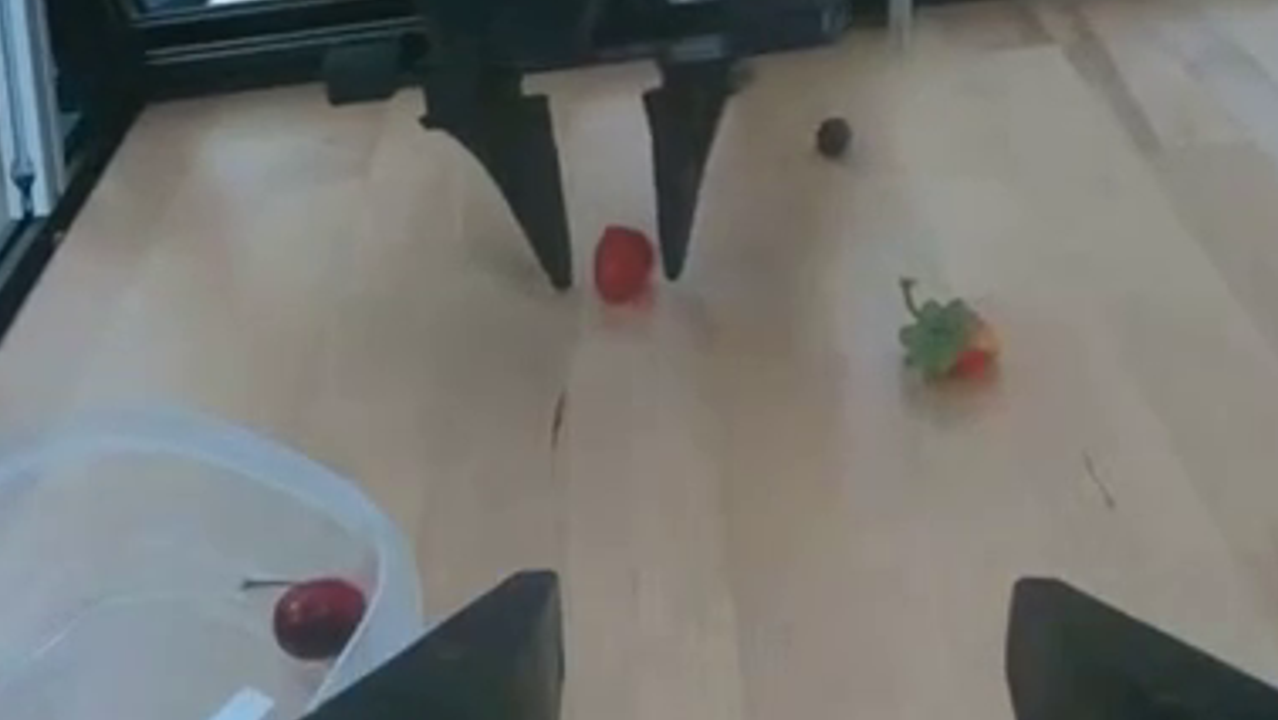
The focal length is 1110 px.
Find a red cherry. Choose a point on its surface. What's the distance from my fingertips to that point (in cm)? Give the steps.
Where the fingertips would meet: pixel (796, 663), depth ≈ 10.9 cm
Red cherry: pixel (322, 606), depth ≈ 30.0 cm
Ahead = object depth - fingertip depth = 30.0 - 10.9 = 19.1 cm
Right of the fingertips ≈ -11.0 cm
Down from the fingertips ≈ 1.7 cm
Straight-line distance = √(ahead² + right² + down²) = √(19.1² + (-11.0)² + 1.7²) = 22.1 cm
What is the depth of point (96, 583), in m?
0.339
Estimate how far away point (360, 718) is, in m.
0.076
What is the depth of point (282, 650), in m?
0.308
